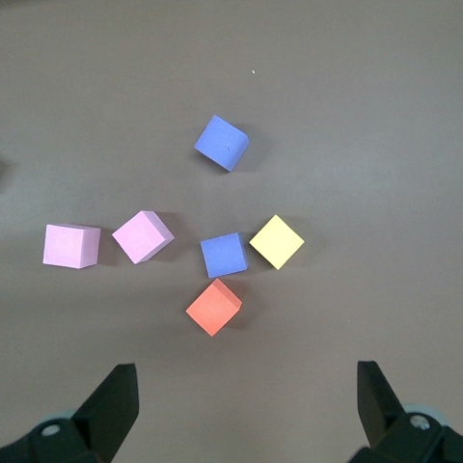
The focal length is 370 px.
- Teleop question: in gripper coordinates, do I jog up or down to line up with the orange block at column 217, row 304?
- Down.
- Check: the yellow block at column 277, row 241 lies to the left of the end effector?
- No.
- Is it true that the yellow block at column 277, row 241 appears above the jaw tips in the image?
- Yes.
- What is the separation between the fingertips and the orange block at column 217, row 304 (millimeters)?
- 428 mm.
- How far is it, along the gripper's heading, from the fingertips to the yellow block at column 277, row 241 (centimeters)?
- 41.4 cm.
